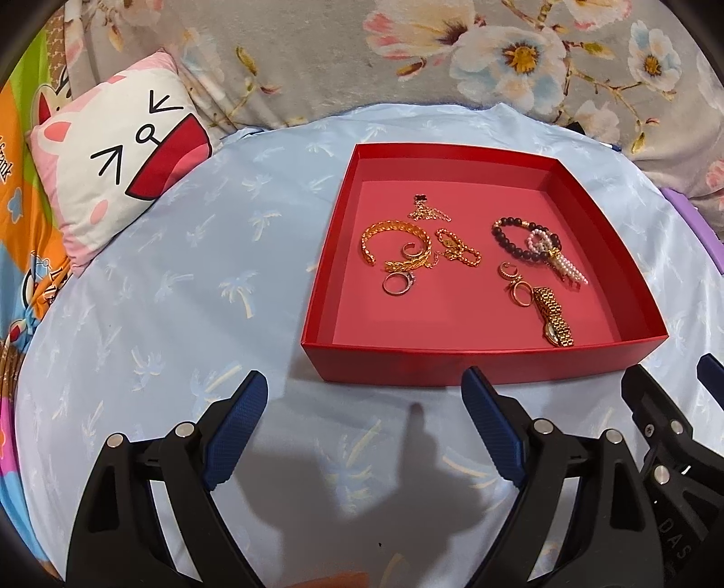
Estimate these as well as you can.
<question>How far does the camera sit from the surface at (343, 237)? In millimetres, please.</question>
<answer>211</answer>
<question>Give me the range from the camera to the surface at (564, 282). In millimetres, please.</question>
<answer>192</answer>
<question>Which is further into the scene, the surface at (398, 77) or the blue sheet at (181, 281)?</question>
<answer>surface at (398, 77)</answer>
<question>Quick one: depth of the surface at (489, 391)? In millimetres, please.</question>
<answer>89</answer>
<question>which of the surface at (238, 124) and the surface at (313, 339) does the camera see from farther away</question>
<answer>surface at (238, 124)</answer>
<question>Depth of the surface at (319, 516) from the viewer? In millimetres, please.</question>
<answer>113</answer>
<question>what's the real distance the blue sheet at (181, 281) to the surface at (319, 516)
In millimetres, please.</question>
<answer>237</answer>
